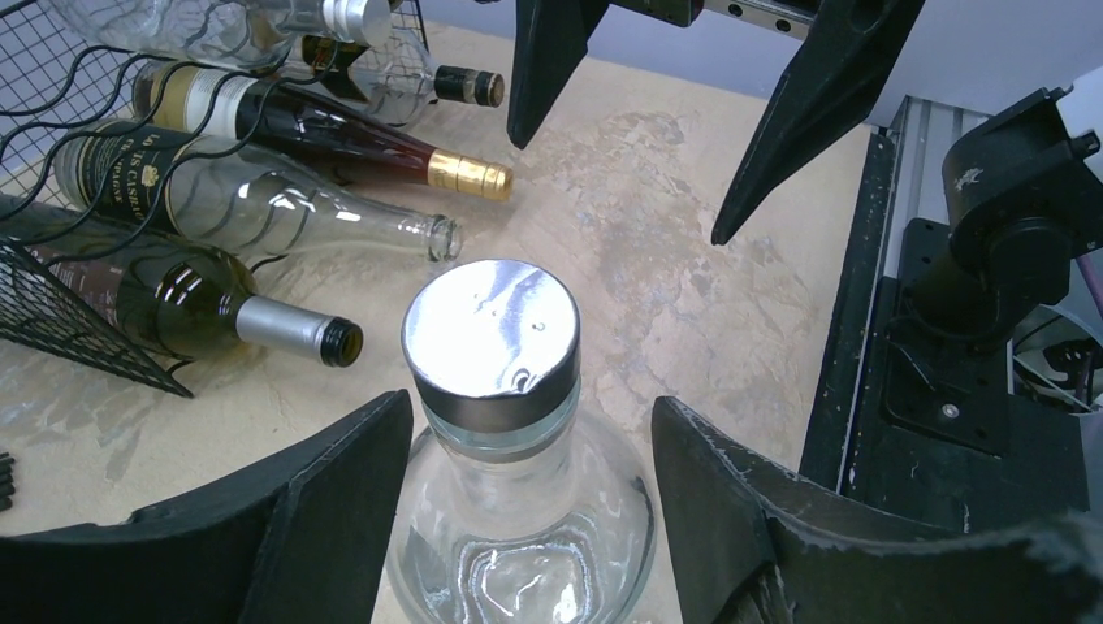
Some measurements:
What's the distance between the wine bottle seen at [311, 129] and the silver cap seen at [492, 317]?
A: 0.412 metres
B: 0.194 metres
Answer:
A
how wide would u say the silver cap seen at [492, 317] is
A: 0.015 metres
B: 0.031 metres
Answer:
B
What distance is the silver cap seen at [492, 317] from the camera at?
A: 0.157 metres
B: 0.104 metres
Answer:
B
At what distance from the camera does the wine bottle seen at [311, 129] appear?
A: 0.442 metres
B: 0.271 metres
Answer:
A
